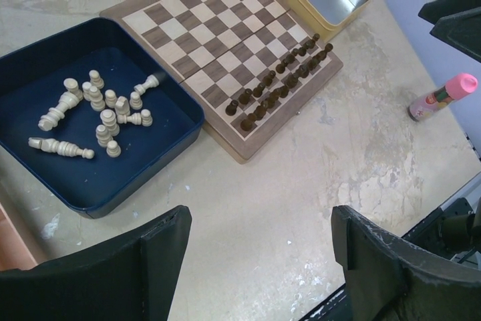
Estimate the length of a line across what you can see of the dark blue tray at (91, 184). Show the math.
Real size ≈ 19.5 cm
Edge pixels: (27, 167), (143, 51)
Size in the image = √((143 - 27)² + (167 - 51)²) = 164 px
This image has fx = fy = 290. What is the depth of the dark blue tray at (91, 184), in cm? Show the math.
Depth = focal length × real size / size in the image = 290 × 19.5 / 164 = 34.5 cm
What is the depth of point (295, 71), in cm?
45.6
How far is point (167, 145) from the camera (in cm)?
39.4
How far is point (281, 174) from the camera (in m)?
0.452
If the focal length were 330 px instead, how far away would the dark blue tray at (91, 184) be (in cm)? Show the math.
Depth = focal length × real size / size in the image = 330 × 19.5 / 164 = 39.2 cm
